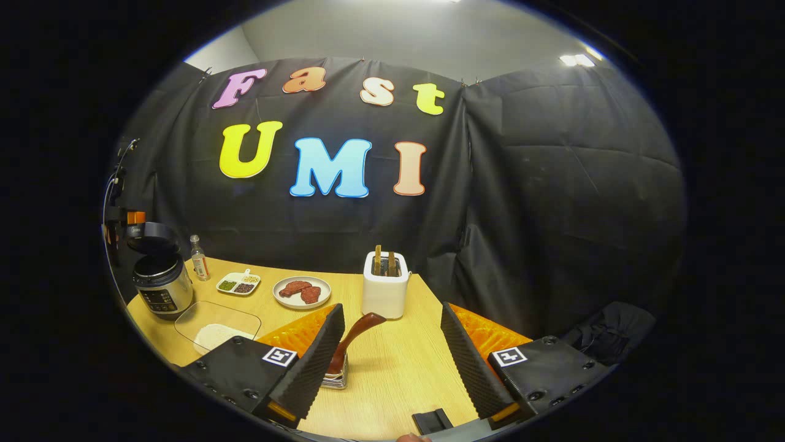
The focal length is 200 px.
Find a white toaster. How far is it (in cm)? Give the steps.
Position in the image: (385, 291)
Edge pixels: (363, 279), (407, 286)
Apparent size = sqrt((407 - 363)^2 + (286 - 279)^2) = 45 px
Real size ≈ 11.6 cm
Depth = focal length * real size / apparent size = 200 * 11.6 / 45 = 51.6 cm
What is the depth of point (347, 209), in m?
0.918
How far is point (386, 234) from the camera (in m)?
1.007
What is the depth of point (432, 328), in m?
0.474
